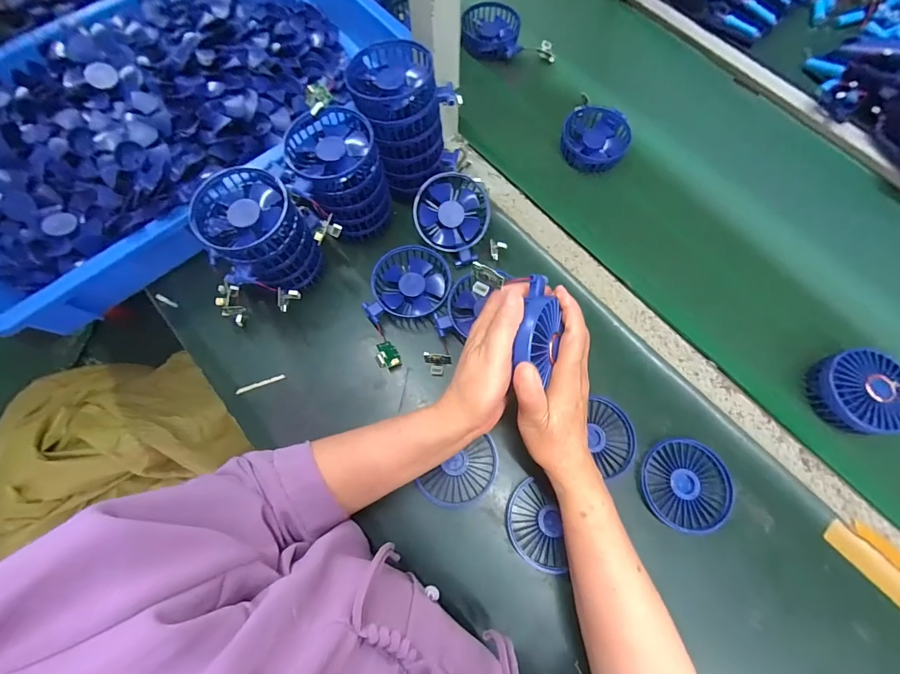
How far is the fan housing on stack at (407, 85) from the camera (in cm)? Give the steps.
Endpoints: (346, 85), (452, 85)
Actual size ≈ 11.1 cm
Size in the image = 452 - 346 = 106 px
Focal length ≈ 400 px
Distance from the camera = focal length * actual size / size in the image = 400 * 11.1 / 106 = 41.9 cm
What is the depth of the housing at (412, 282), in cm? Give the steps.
Endpoints: (370, 286), (450, 286)
Actual size ≈ 9.5 cm
Size in the image = 450 - 370 = 80 px
Distance from the camera = focal length * actual size / size in the image = 400 * 9.5 / 80 = 47.5 cm
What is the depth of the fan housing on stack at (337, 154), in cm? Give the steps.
Endpoints: (283, 151), (377, 151)
Actual size ≈ 9.7 cm
Size in the image = 377 - 283 = 94 px
Distance from the camera = focal length * actual size / size in the image = 400 * 9.7 / 94 = 41.3 cm
